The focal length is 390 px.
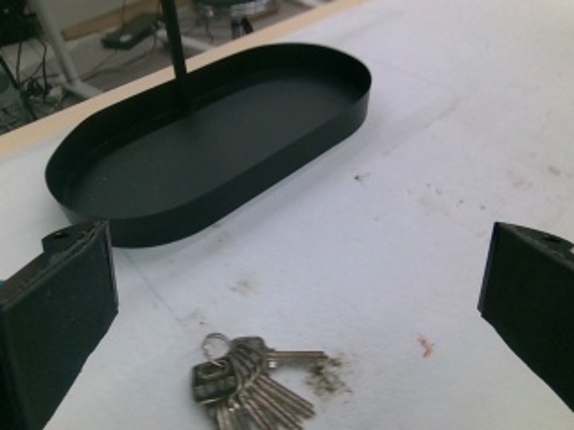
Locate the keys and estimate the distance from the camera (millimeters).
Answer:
(252,380), 196 millimeters

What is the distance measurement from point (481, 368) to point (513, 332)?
0.483 feet

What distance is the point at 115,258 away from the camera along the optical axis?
0.253 metres

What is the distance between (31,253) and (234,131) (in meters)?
0.191

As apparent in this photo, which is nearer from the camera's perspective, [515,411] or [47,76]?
[515,411]

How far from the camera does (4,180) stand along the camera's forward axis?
12.40 inches

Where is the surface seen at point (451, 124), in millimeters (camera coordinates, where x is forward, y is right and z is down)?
(355, 144, -80)

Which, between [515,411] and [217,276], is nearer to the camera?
[515,411]

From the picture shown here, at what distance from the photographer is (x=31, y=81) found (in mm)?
1630

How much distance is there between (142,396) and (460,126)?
0.325 meters

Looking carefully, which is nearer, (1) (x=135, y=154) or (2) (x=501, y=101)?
(1) (x=135, y=154)

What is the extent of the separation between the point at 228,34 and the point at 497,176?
190.1 cm

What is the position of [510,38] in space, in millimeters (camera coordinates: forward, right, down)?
(477, 263, -209)

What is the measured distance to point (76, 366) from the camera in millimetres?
70

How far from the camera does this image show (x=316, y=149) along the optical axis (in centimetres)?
31.8

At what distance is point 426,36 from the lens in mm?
488

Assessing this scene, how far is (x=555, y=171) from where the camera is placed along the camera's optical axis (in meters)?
0.309

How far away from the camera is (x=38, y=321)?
6.0 cm
